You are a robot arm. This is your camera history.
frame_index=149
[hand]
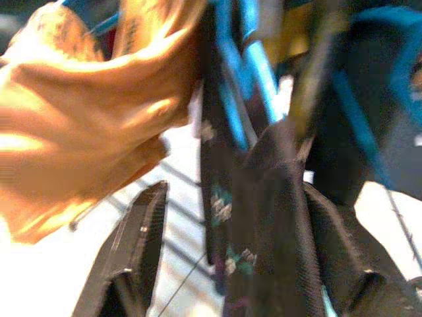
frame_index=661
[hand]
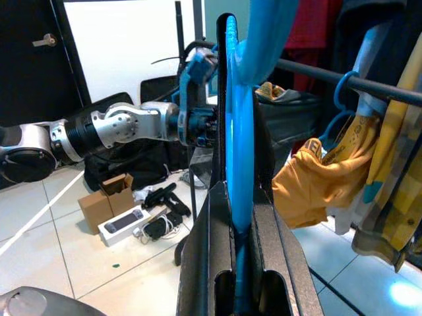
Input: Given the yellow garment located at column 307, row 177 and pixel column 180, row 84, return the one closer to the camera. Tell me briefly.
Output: Pixel column 180, row 84, it seems.
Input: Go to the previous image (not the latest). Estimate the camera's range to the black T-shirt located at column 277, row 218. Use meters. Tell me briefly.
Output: Around 0.086 m.
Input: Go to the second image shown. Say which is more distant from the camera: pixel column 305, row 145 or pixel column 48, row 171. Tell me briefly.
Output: Looks like pixel column 305, row 145.
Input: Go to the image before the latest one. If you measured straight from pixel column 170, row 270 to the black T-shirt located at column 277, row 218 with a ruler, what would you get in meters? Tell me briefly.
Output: ~0.866 m
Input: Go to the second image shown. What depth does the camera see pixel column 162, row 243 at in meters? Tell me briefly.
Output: It's about 1.265 m away.
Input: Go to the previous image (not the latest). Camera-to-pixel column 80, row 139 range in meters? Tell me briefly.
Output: It's roughly 0.236 m from the lens.
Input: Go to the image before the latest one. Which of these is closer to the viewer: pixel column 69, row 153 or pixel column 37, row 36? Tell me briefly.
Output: The nearer one is pixel column 37, row 36.
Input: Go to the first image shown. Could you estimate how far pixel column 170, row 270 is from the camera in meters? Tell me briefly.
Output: That's 0.861 m.
